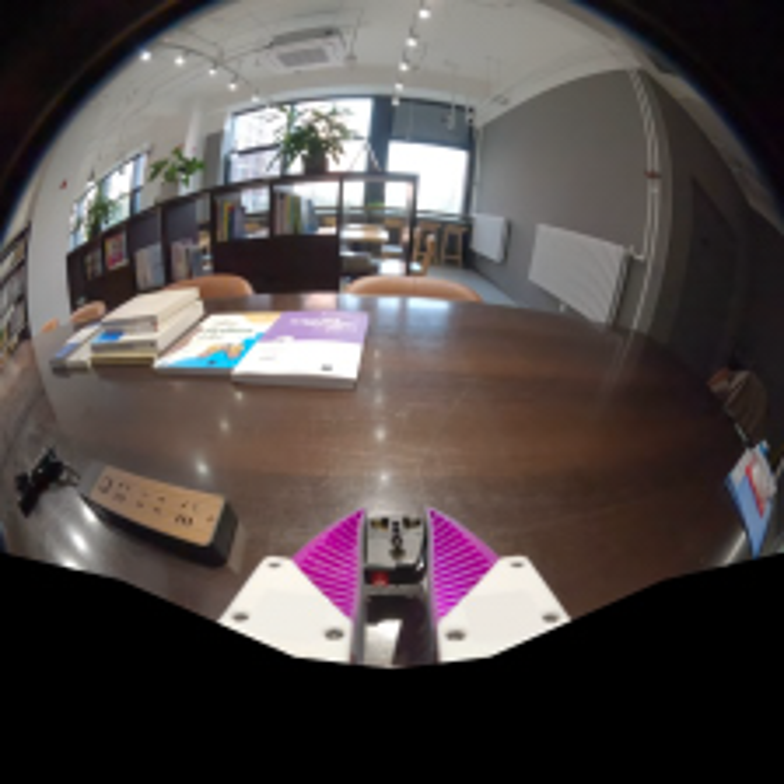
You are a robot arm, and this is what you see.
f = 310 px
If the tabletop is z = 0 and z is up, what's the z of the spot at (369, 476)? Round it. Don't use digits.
Zero centimetres
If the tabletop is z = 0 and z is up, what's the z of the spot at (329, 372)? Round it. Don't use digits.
Two centimetres
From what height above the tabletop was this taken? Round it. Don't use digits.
Twenty-four centimetres
